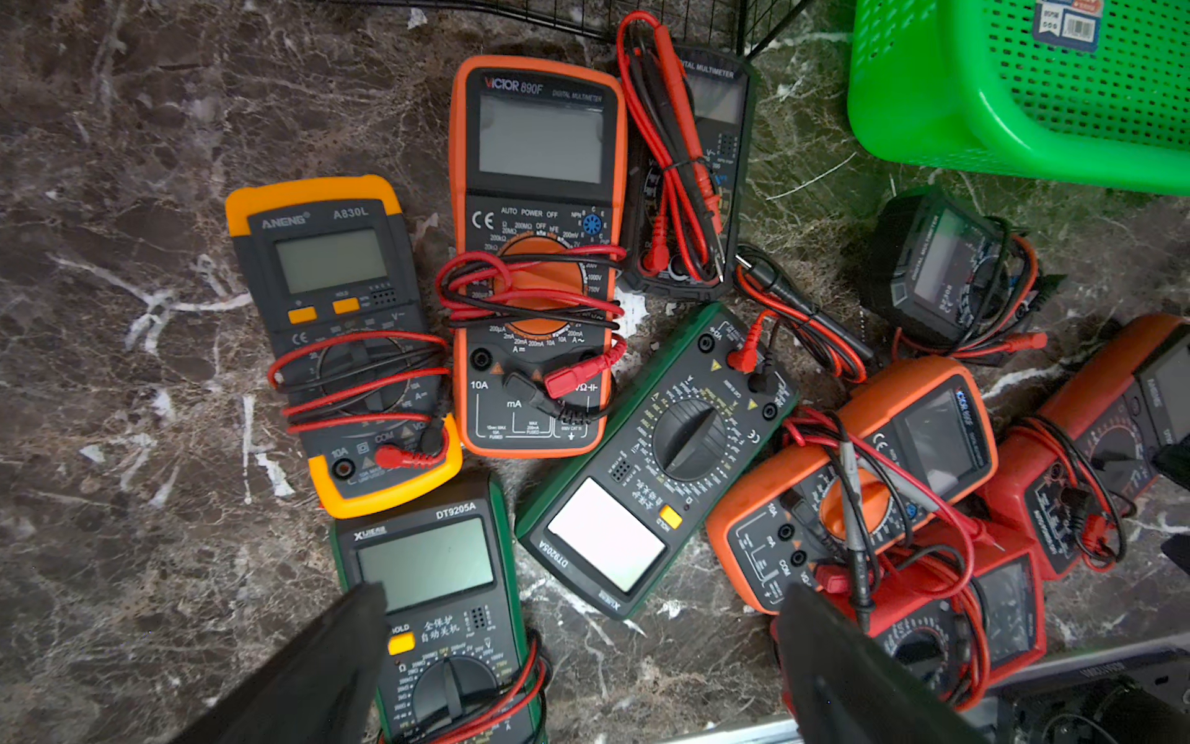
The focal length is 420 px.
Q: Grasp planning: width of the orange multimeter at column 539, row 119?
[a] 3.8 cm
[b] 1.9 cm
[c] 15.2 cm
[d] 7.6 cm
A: d
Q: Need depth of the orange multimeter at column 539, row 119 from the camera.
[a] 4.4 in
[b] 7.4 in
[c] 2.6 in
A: b
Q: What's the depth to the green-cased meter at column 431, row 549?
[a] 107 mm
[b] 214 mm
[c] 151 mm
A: b
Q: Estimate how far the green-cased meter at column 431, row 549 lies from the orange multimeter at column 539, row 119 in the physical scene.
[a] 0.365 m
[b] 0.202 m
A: b
